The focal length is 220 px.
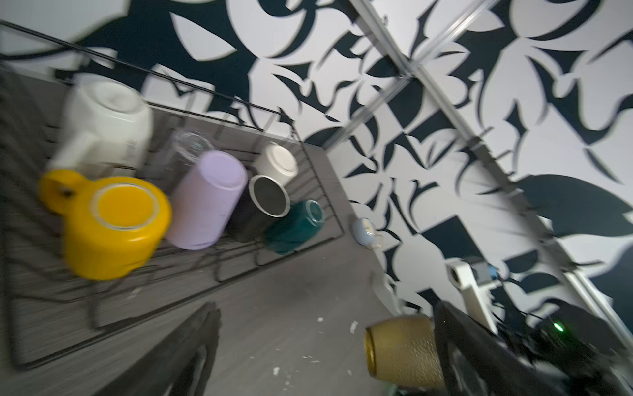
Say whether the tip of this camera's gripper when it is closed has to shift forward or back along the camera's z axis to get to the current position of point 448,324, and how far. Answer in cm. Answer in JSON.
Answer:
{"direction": "back", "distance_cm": 1.9}

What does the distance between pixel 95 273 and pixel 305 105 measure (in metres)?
0.622

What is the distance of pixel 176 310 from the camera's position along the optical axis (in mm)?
312

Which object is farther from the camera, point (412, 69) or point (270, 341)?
point (412, 69)

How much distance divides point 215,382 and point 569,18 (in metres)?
1.069

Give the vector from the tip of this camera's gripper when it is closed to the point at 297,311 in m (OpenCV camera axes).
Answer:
(-0.055, 0.182, 0.358)

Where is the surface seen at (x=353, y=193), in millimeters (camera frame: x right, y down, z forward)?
(122, 16, 942)

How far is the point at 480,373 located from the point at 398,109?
873mm

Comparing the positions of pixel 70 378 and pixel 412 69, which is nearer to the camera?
pixel 70 378

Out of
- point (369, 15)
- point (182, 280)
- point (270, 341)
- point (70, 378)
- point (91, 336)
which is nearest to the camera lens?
point (70, 378)

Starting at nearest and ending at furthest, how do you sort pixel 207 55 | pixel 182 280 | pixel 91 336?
1. pixel 91 336
2. pixel 182 280
3. pixel 207 55

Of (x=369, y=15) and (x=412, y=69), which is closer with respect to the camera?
(x=369, y=15)

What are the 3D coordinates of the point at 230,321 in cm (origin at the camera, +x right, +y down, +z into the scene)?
(-15.2, 19.9, 35.5)

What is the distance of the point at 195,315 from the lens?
86mm

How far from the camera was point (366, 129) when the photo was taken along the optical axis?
907 millimetres

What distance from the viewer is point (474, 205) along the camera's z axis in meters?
0.691

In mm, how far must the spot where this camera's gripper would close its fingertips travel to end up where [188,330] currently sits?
51

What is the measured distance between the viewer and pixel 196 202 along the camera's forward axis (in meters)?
0.276

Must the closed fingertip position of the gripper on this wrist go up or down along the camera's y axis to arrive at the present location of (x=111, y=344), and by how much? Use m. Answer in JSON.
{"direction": "down", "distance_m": 0.117}

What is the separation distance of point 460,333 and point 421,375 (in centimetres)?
24.7

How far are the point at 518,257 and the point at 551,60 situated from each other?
513 mm

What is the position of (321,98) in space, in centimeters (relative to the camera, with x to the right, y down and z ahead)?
(-1.1, -28.0, 73.2)

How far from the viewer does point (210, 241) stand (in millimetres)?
335

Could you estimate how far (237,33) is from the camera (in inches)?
17.82

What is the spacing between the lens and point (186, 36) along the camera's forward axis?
0.415 metres

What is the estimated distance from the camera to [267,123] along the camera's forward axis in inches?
27.80

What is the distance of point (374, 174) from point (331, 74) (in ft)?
1.282
